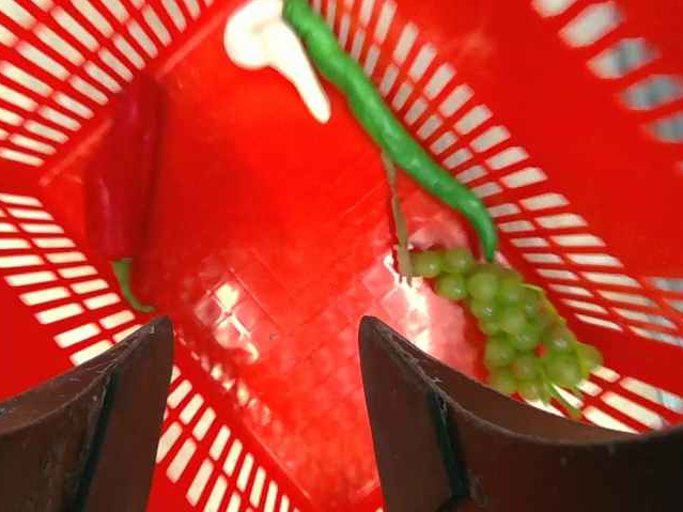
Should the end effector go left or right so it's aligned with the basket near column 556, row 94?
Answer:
Right.
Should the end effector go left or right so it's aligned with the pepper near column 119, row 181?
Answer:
Left.
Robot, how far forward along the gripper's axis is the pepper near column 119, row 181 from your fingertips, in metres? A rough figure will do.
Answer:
0.19 m.
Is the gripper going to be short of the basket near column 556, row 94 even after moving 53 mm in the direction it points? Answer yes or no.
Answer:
Yes.
